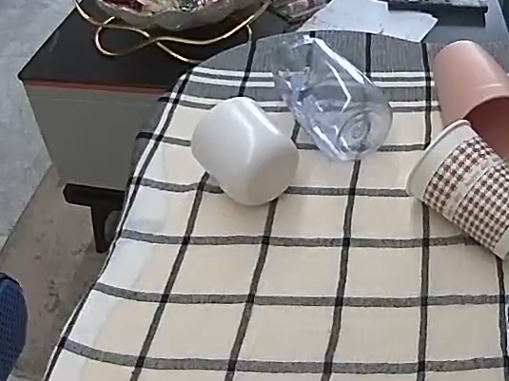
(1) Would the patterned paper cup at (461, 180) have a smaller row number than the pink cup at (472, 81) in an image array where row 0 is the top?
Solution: No.
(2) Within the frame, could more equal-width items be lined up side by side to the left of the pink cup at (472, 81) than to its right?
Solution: Yes.
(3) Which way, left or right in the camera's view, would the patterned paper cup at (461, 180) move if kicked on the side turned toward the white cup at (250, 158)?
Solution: Right.
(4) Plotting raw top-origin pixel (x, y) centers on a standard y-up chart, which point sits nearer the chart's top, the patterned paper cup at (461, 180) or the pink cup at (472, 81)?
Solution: The patterned paper cup.
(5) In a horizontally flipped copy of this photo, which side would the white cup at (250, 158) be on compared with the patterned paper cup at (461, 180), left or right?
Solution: Right.
